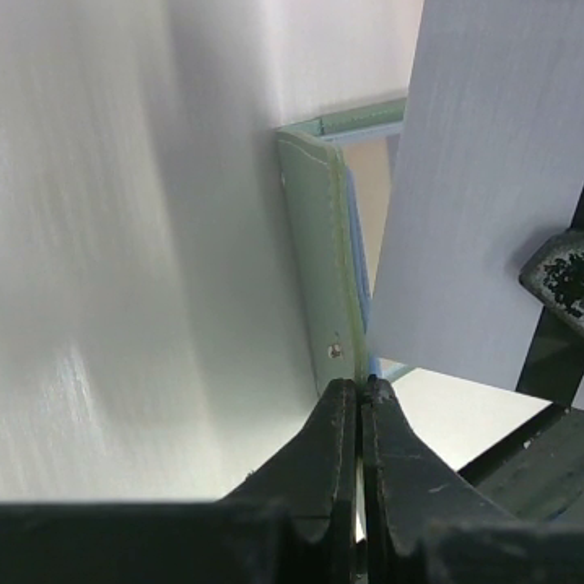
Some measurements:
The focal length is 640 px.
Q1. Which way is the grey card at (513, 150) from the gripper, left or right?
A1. right

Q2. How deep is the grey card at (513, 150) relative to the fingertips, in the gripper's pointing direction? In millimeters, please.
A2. 16

